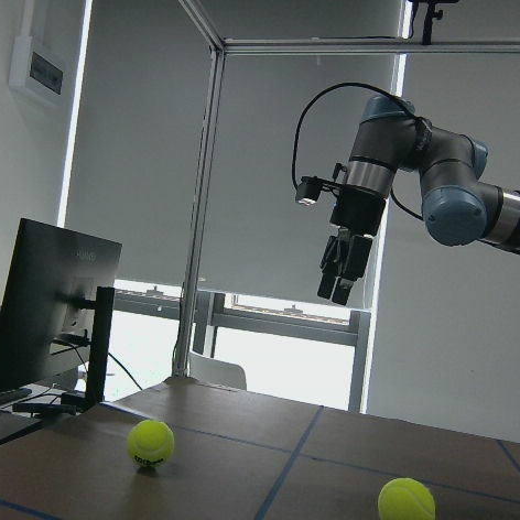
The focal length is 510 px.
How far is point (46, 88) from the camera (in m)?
2.580
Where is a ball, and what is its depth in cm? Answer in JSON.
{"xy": [405, 498], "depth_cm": 61.6}
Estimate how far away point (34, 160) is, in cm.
259.6
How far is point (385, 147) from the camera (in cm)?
80.7
